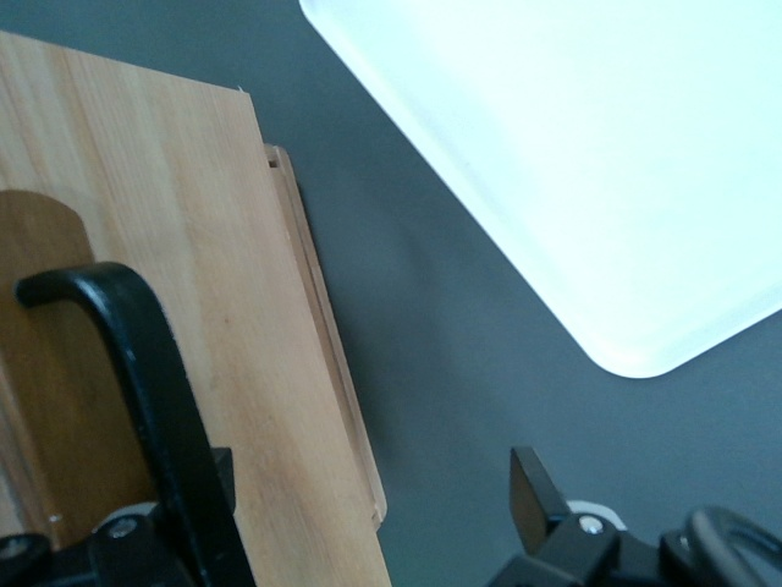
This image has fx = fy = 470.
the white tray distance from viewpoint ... 286 mm
